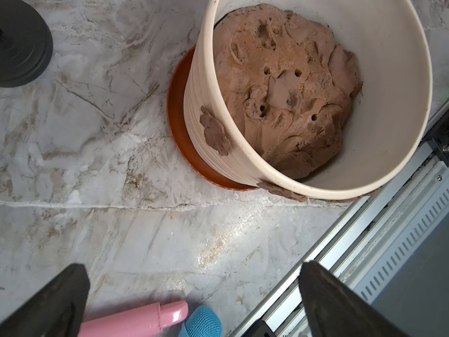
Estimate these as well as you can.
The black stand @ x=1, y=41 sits 353 mm from the gripper's fingertips.
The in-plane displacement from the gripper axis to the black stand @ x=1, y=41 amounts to 244 mm to the left and 78 mm up.
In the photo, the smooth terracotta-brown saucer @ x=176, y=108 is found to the left of the gripper.
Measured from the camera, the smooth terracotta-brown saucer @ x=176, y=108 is 304 mm away.
